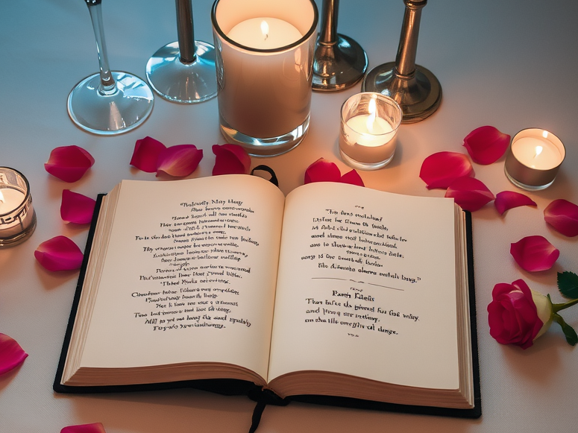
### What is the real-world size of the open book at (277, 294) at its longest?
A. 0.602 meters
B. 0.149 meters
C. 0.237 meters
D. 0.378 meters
C. 0.237 meters

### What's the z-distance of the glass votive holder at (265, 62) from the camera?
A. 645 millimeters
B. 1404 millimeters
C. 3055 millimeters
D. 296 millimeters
A. 645 millimeters

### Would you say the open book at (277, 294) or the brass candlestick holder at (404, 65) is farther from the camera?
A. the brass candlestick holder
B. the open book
A. the brass candlestick holder

